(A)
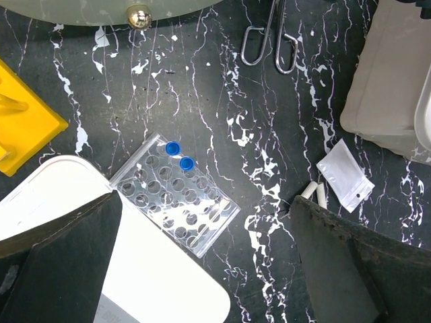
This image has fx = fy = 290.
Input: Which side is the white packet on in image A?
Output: right
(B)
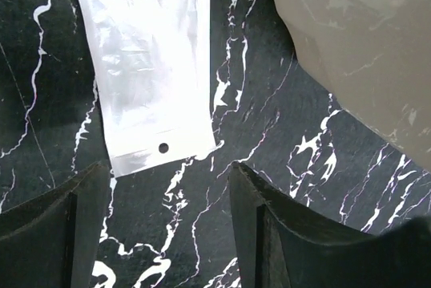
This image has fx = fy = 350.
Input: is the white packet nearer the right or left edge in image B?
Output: left
